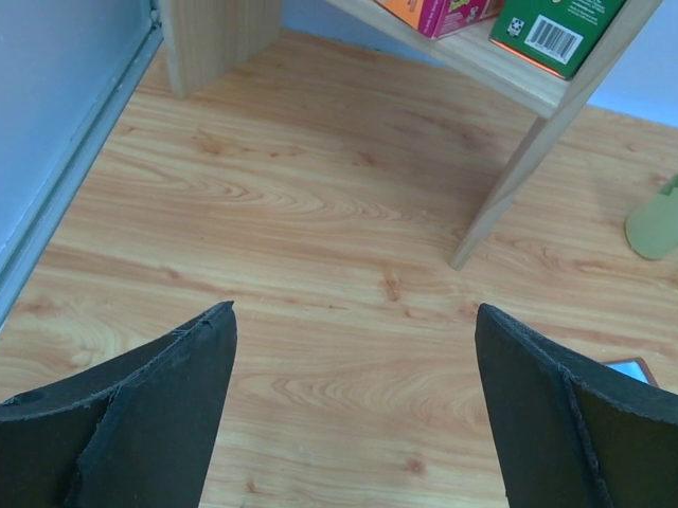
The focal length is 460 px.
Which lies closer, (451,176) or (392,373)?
(392,373)

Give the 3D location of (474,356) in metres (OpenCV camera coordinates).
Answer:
(0.131, 0.099, 0.437)

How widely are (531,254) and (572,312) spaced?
0.080 meters

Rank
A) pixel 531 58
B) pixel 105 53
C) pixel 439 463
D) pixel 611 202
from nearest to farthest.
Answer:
1. pixel 531 58
2. pixel 439 463
3. pixel 105 53
4. pixel 611 202

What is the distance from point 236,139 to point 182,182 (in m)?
0.090

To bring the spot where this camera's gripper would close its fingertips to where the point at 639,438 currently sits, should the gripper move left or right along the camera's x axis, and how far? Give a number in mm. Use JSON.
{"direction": "right", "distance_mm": 36}

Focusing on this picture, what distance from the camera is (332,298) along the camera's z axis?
44.4cm

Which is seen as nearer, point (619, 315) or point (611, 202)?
point (619, 315)

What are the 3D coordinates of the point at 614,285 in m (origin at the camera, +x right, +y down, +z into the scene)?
(0.326, 0.037, 0.523)

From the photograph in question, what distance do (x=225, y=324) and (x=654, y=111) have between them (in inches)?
35.00

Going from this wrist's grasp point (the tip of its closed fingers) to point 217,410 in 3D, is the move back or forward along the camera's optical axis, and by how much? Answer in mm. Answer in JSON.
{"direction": "back", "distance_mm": 20}

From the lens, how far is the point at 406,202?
0.534 m

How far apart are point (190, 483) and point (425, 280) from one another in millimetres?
390

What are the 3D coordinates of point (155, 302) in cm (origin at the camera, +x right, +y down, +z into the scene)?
(-16.1, 4.3, 41.0)

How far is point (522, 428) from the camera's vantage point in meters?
0.104

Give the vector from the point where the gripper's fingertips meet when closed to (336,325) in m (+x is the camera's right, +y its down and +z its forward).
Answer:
(-0.008, 0.048, 0.280)

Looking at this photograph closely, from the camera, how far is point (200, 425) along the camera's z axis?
115 mm

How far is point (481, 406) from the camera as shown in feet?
1.340

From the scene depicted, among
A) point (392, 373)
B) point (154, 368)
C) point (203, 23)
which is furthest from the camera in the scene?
point (203, 23)

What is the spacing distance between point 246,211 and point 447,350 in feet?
0.816

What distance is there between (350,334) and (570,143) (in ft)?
1.573

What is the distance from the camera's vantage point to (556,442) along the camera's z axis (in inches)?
3.38

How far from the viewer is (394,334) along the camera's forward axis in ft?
1.424

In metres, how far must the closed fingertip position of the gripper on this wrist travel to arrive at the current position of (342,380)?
0.268

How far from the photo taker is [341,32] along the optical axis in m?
0.696

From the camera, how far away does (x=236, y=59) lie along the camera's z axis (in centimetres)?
60.6

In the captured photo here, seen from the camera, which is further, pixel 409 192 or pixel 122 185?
pixel 409 192
